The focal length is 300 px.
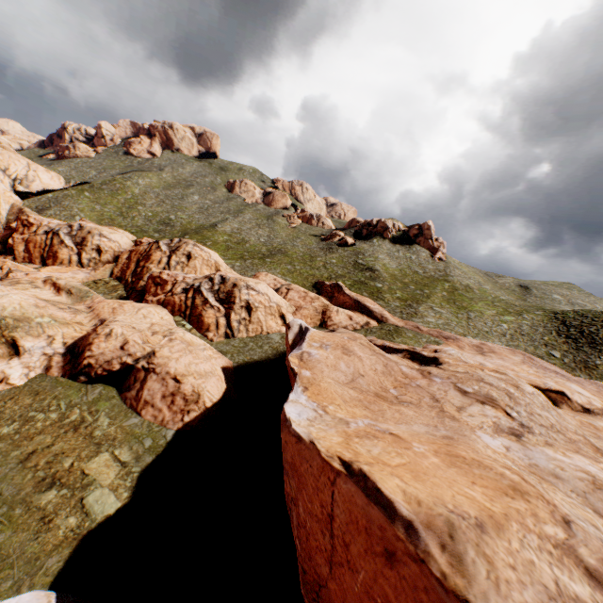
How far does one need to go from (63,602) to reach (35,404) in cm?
1475

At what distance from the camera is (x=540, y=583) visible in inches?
290

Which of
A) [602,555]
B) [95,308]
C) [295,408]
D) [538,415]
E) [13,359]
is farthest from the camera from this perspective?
[95,308]

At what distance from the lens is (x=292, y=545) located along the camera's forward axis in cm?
1549

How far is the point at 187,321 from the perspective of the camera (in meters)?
35.1

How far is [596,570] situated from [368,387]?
1252 centimetres

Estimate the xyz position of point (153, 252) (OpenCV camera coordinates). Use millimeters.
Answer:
(-22810, -7458, 46344)

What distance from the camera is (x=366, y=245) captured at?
76562 millimetres

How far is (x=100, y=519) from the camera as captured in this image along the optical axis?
15711 millimetres

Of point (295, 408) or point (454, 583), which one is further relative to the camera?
point (295, 408)

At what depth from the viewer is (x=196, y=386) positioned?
23.5m

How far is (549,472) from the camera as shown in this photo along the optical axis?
45.2 feet

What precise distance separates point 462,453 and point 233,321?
1081 inches

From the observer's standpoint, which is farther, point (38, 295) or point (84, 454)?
point (38, 295)

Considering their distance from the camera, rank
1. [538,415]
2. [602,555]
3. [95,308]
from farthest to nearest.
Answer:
[95,308], [538,415], [602,555]

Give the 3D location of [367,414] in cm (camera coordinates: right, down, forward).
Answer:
(354, 599, 1605)

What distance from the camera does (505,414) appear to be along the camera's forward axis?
18.0 metres

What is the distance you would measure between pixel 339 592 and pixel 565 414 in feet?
74.5

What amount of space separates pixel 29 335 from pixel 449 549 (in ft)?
108

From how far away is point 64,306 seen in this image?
32844 mm

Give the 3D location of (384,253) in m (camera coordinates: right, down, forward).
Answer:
(20.24, -11.55, 73.19)

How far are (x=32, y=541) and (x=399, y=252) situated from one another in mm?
74136
